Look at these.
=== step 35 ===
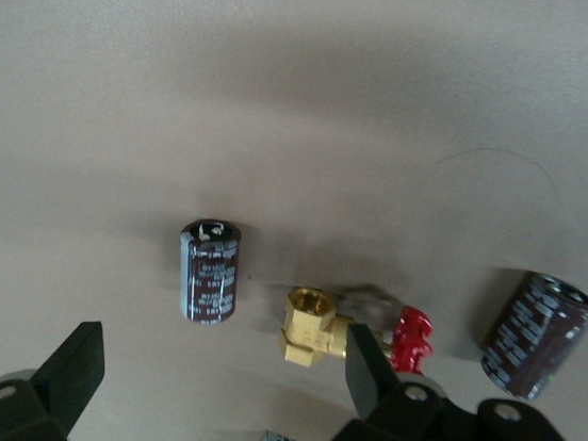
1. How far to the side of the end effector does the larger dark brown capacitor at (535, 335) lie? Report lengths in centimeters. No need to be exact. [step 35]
16 cm to the right.
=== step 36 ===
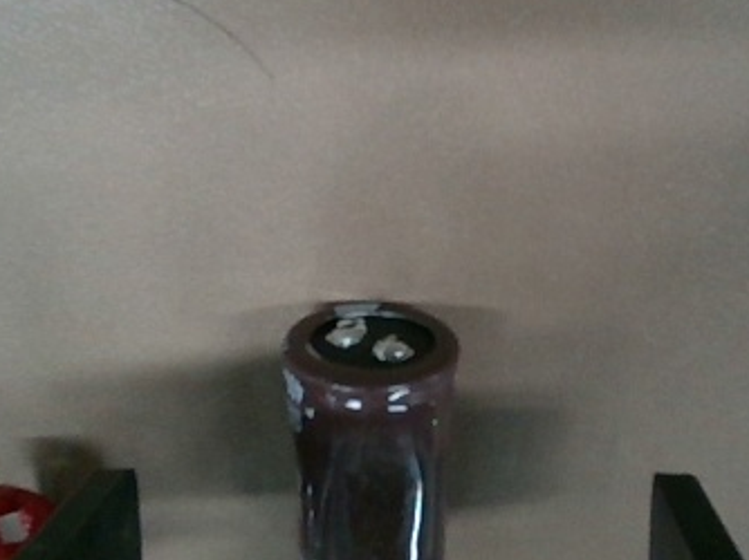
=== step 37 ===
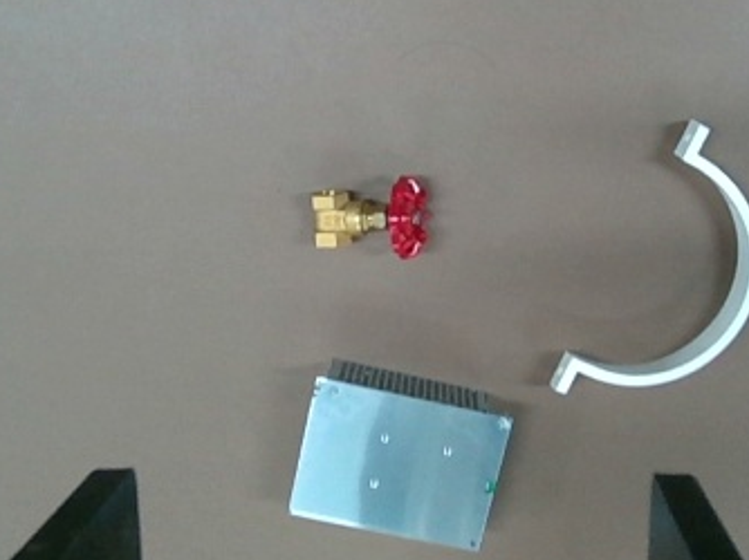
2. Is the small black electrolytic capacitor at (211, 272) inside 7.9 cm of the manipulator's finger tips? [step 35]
Yes.
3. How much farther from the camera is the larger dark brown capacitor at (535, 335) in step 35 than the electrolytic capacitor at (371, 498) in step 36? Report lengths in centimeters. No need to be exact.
7 cm.
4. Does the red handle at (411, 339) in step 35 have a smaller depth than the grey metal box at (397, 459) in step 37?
Yes.
